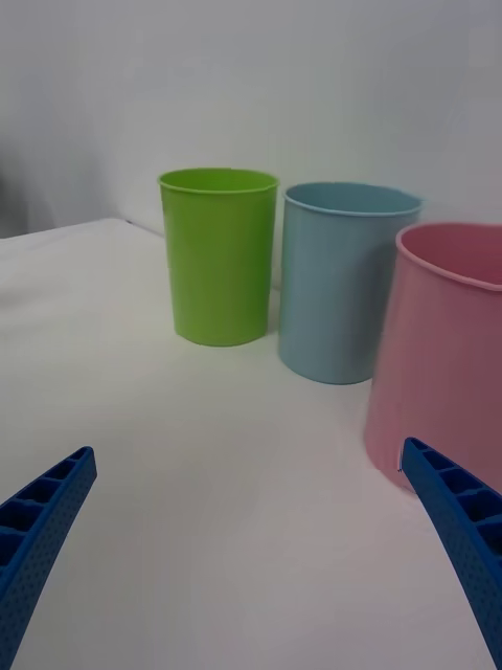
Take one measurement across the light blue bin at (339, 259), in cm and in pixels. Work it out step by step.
Real size: about 26.6 cm
Edge pixels: (338, 384), (354, 183)
Apparent size = sqrt((354 - 338)^2 + (384 - 183)^2) = 202 px
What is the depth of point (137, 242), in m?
0.98
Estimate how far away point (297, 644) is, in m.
0.28
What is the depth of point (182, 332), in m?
0.62
